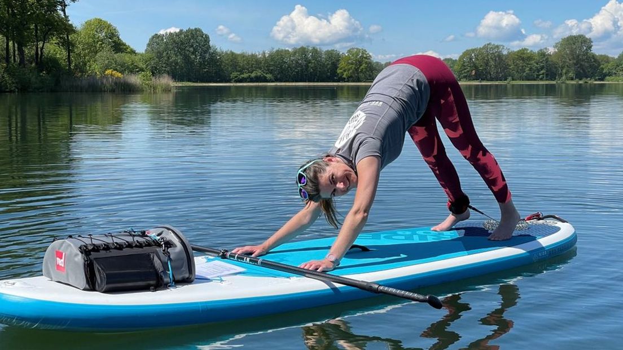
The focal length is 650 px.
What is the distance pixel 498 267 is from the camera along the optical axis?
20.7 feet

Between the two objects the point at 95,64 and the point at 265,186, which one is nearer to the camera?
the point at 265,186

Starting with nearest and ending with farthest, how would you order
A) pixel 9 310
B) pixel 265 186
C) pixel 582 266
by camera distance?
pixel 9 310
pixel 582 266
pixel 265 186

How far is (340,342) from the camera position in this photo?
4.74 m

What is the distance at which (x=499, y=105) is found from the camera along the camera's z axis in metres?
36.2

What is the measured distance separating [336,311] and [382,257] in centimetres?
88

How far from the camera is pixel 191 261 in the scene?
498cm

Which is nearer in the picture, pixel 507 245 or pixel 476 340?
pixel 476 340

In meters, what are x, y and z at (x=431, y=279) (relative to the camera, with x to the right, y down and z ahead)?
(1.07, 0.93, 5.83)

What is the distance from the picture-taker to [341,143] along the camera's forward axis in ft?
18.2

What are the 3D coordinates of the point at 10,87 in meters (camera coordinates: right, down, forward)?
(-22.70, -6.62, 49.34)

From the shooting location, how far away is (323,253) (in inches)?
235

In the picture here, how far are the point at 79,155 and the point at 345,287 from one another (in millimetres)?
10764

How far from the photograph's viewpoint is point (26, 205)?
901 centimetres

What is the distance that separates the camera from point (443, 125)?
6324 mm

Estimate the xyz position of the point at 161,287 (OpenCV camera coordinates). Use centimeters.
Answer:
(-111, 83, 485)

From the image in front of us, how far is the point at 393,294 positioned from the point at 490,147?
1211 cm

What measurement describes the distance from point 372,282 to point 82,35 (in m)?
69.0

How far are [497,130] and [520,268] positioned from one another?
1436cm

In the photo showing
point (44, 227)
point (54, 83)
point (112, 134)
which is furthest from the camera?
point (54, 83)

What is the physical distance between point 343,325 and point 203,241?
2643 mm

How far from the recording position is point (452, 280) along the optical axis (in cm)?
601

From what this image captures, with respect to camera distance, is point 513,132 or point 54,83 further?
point 54,83
